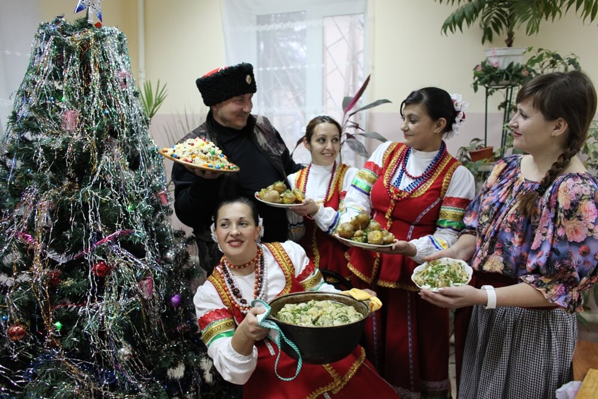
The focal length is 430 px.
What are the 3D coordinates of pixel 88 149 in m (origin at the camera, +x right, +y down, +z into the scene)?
(-0.76, -0.18, 1.58)

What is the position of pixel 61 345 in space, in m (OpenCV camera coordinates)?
(-0.84, 0.52, 1.53)

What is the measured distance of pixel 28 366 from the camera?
1.57 metres

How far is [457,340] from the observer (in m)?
1.82

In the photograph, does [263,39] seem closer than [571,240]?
No

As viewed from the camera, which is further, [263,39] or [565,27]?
[263,39]

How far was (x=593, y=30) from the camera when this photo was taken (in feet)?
9.64

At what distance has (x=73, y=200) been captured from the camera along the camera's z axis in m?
1.55

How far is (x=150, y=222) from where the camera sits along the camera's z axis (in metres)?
1.71

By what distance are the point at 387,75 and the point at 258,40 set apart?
1125 mm

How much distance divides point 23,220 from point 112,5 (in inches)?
115

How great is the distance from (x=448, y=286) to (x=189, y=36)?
11.0ft

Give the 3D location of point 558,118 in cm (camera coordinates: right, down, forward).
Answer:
(82, -26, 138)

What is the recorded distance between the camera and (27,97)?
158 cm

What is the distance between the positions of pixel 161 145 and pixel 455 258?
3.19 metres

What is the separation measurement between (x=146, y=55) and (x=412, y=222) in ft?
10.6

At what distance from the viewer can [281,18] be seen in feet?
11.7

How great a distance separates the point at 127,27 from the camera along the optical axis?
3.98m

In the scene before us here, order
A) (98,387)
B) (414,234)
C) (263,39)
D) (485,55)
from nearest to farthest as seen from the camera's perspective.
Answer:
(98,387), (414,234), (485,55), (263,39)

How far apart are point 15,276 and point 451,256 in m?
1.62

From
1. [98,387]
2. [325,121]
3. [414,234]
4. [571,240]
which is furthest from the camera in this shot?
[325,121]

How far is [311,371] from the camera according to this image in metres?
1.57
